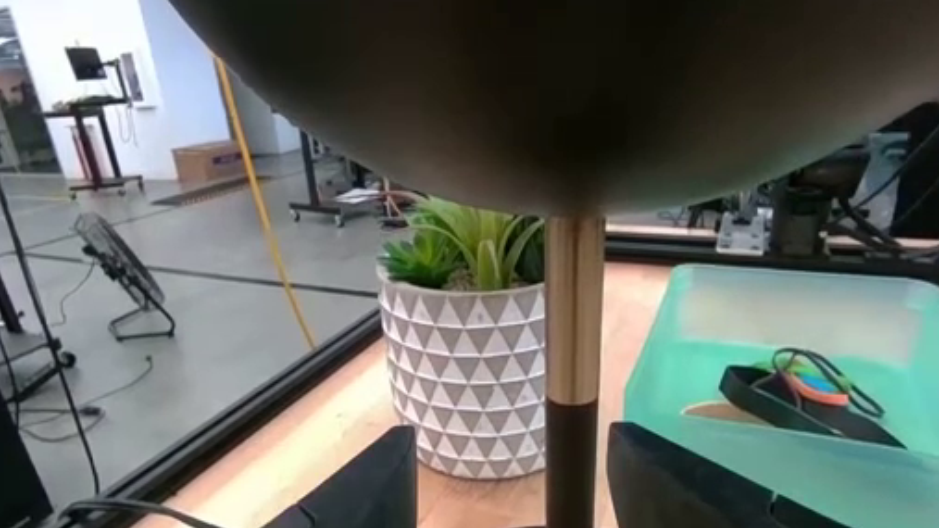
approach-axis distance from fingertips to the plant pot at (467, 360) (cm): 23
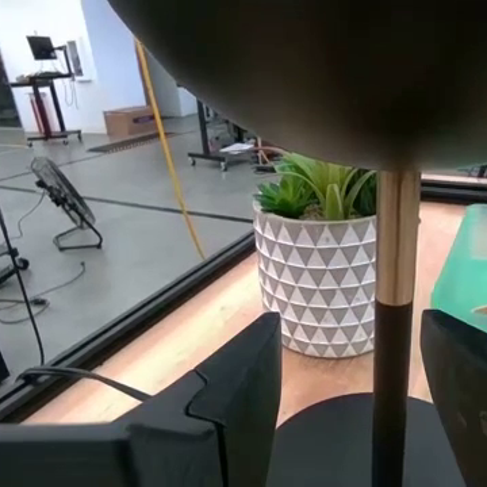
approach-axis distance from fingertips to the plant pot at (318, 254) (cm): 23
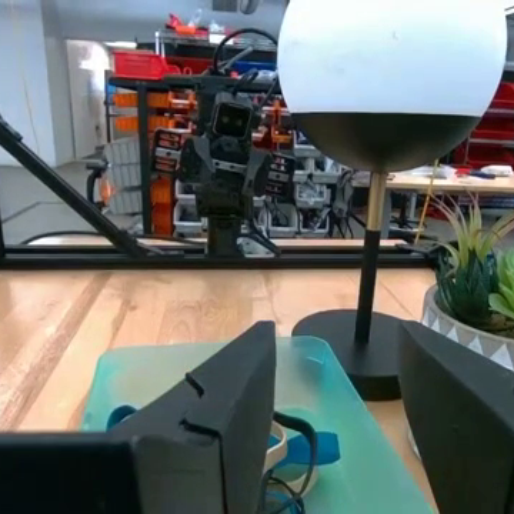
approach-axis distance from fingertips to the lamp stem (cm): 34
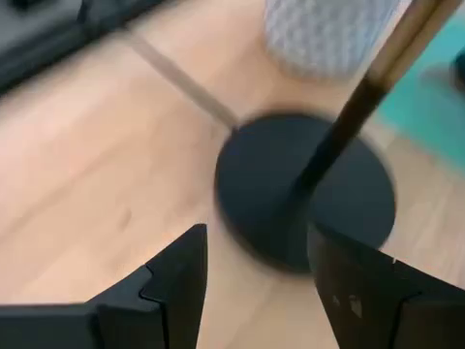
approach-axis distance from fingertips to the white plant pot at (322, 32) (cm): 23
